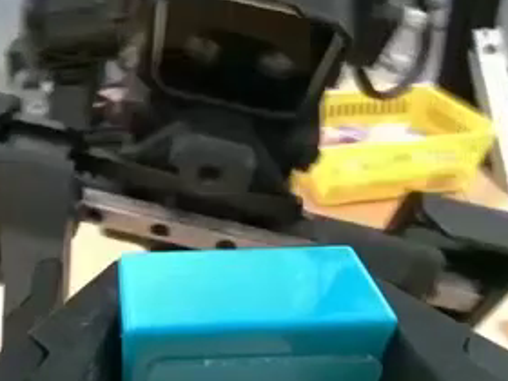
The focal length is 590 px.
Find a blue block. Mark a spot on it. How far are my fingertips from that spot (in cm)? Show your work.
Where the fingertips would meet: pixel (224, 279), depth ≈ 11.0 cm
Blue block: pixel (256, 325), depth ≈ 7.3 cm
Ahead = object depth − fingertip depth = 7.3 − 11.0 = -3.7 cm
Right of the fingertips ≈ 0.1 cm
Down from the fingertips ≈ 0.0 cm
Distance = √(ahead² + right² + down²) = √((-3.7)² + 0.1² + 0.0²) = 3.7 cm
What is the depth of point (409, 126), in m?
0.539
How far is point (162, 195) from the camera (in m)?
0.170
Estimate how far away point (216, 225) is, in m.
0.171
